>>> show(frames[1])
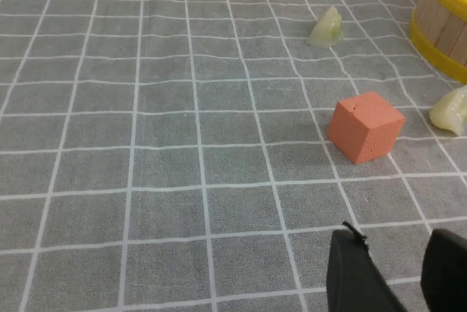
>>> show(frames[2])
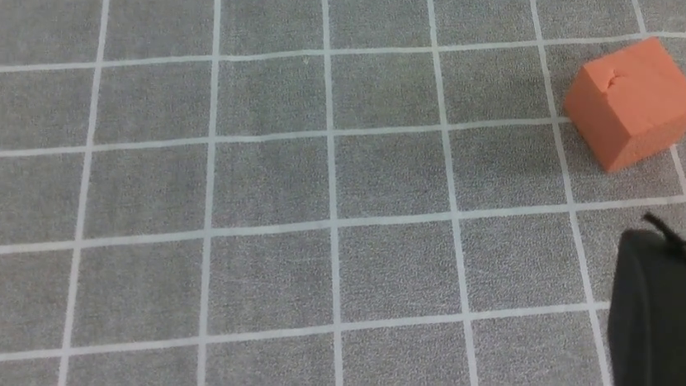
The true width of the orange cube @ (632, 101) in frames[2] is 4.6 cm.
